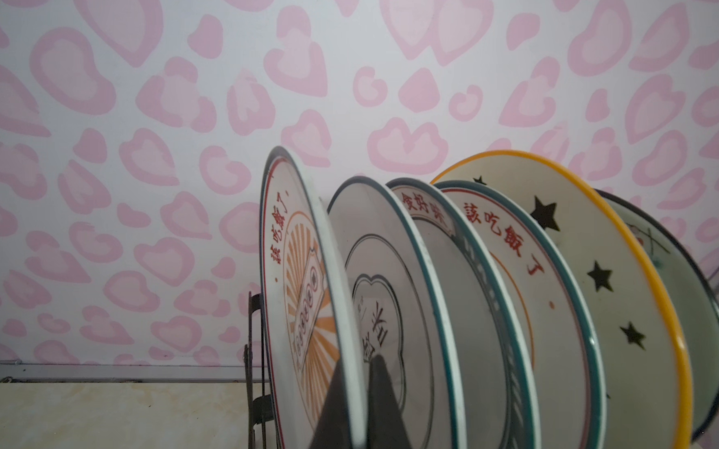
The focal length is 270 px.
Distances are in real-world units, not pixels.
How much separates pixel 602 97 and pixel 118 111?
55.7cm

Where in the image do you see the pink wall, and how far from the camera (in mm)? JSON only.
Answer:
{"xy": [138, 99], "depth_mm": 283}

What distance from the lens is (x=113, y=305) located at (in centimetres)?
39.4

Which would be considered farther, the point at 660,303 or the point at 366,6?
the point at 366,6

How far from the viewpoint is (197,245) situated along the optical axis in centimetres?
36.6

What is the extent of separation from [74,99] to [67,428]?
0.388 m

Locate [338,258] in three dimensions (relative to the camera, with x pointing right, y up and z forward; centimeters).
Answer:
(-0.6, -0.9, 7.9)

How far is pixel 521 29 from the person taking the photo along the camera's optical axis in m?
0.293

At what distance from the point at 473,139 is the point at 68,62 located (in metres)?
0.437

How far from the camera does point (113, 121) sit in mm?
289

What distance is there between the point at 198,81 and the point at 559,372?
14.47 inches

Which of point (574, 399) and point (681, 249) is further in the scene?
point (681, 249)

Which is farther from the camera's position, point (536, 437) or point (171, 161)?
point (171, 161)

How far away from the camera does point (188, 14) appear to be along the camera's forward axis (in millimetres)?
257

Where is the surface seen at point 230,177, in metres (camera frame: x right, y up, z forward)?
(-0.157, 0.054, 0.331)

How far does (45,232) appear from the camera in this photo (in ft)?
1.098

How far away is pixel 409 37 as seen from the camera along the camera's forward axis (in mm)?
286

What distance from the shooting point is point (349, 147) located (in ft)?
1.084

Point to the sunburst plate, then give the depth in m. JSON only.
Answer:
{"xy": [303, 269], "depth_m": 0.154}
